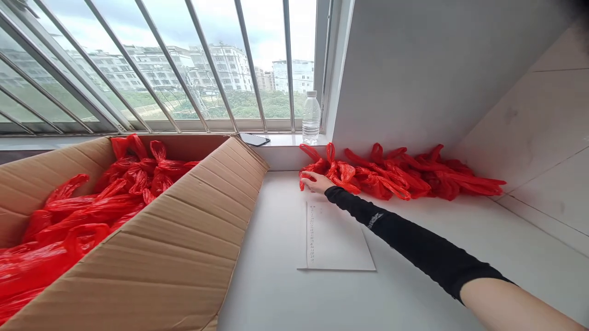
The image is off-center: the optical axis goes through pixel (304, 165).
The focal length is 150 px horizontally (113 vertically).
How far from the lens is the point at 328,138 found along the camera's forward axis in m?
0.620

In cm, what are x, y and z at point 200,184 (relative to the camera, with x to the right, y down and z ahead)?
(-19.9, 4.9, 27.9)

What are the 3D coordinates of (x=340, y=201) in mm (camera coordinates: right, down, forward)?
(88, 115, 346)

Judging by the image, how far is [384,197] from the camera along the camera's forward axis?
481 millimetres

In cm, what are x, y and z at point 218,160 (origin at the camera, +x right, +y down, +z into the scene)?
(-20.7, -1.4, 35.3)

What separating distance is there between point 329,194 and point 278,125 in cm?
56.6

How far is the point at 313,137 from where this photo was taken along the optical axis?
565mm

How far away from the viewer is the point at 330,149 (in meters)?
0.555

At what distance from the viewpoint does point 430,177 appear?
0.540 meters

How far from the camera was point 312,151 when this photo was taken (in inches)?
21.76

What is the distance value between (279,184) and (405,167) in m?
0.505

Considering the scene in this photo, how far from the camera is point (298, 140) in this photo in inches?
28.45

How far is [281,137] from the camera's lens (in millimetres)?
687

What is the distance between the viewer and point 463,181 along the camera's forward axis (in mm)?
446

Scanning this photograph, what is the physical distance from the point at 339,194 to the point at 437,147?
563 millimetres

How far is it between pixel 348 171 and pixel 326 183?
0.127 m
